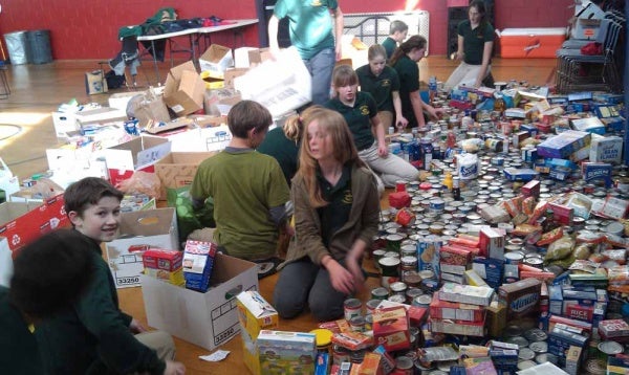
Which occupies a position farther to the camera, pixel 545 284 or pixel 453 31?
pixel 453 31

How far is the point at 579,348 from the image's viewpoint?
234 cm

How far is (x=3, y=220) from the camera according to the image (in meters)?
3.95

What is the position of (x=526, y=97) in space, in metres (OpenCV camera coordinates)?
(2.15, -0.91, 6.05)

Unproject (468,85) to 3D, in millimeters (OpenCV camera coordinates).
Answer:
(1744, -1161, 6785)

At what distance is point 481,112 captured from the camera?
5836 millimetres

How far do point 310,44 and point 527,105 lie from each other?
2.21 m

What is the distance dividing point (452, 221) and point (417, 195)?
0.51m

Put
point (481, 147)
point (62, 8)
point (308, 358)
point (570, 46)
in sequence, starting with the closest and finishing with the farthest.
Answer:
point (308, 358) < point (481, 147) < point (570, 46) < point (62, 8)

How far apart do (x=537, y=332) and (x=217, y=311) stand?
1419 millimetres

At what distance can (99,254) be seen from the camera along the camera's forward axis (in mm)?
2186

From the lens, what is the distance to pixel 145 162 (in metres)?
4.66

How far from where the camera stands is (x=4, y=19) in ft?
47.3

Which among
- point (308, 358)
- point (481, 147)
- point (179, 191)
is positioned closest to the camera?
point (308, 358)

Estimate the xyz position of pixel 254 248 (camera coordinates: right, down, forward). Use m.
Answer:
(-0.34, 0.35, 3.37)

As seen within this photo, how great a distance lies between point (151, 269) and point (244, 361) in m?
0.63

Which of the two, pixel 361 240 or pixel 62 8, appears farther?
pixel 62 8

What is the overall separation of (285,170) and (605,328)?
6.67 ft

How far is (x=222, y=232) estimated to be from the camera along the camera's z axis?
11.1ft

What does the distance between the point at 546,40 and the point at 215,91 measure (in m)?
5.99

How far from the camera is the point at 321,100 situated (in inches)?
215

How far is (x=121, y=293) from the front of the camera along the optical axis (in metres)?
3.43

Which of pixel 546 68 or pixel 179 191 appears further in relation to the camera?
pixel 546 68
